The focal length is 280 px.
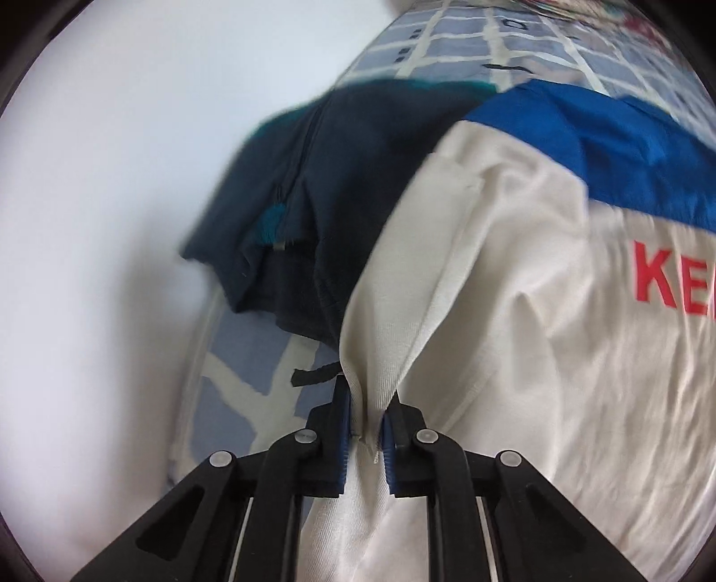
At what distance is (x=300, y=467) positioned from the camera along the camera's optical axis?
0.214 ft

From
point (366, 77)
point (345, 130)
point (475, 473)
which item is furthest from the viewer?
point (366, 77)

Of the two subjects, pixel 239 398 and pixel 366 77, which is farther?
pixel 366 77

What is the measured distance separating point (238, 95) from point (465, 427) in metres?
0.444

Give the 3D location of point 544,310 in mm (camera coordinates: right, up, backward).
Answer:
(114, -1, -143)

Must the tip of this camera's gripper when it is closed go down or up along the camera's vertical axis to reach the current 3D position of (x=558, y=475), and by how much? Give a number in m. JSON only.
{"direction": "down", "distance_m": 0.077}

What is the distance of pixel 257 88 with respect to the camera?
0.941 ft

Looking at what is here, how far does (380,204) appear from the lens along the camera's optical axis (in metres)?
0.183

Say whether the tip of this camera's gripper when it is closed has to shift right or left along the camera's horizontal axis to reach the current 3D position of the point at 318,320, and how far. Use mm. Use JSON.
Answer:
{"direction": "left", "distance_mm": 34}

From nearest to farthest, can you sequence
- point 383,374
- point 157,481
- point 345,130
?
point 383,374 → point 345,130 → point 157,481

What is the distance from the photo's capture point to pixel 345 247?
188mm

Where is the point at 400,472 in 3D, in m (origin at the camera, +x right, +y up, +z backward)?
(0.011, -0.045, -0.066)

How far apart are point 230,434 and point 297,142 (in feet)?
1.164

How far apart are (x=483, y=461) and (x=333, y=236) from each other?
0.554ft

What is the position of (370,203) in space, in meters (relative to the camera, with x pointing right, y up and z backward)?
(0.008, 0.076, -0.186)

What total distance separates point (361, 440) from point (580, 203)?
214 mm

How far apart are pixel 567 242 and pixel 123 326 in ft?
1.369

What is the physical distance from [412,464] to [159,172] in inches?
13.63

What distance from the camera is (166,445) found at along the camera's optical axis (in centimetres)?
28.1

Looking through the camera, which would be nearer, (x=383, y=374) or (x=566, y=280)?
(x=383, y=374)

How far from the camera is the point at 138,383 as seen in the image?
244 mm

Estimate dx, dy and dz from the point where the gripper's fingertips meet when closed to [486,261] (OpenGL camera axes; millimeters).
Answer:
(71, 63, -13)

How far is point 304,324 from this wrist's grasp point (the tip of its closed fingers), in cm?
11.7

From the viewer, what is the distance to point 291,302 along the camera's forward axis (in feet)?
0.753

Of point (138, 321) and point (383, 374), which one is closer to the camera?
point (383, 374)

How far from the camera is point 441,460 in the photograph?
64 millimetres

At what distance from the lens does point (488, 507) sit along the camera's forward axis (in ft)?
0.176
